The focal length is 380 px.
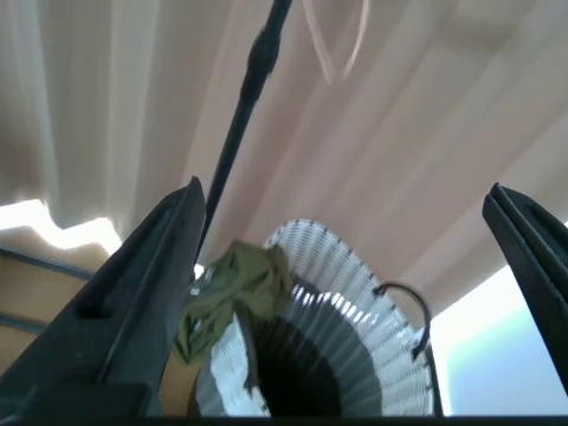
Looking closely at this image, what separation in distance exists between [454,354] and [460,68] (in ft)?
2.716

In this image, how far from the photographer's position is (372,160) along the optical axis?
2.984ft

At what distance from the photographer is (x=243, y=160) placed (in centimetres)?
89.5

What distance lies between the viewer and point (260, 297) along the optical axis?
0.601 m

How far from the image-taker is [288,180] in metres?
0.952

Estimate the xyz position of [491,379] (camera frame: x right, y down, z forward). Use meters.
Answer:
(0.555, 0.446, 0.973)

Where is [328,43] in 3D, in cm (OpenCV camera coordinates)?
(8.0, -30.3, 68.0)

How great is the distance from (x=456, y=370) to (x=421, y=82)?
32.92 inches

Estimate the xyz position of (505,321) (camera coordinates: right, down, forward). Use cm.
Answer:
(60.1, 29.4, 98.4)

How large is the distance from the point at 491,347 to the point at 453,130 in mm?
609

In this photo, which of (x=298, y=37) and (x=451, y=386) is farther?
(x=451, y=386)

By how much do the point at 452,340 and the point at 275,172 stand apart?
0.755 meters

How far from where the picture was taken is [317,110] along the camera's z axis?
31.38 inches

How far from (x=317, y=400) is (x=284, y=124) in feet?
2.172

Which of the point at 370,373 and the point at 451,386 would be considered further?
the point at 451,386

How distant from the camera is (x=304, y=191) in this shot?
0.984 meters

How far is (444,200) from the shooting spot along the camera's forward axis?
1.020 metres

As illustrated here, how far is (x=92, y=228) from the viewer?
1.041m

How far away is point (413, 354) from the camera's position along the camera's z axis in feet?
2.204

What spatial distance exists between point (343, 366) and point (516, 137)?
2.142 feet
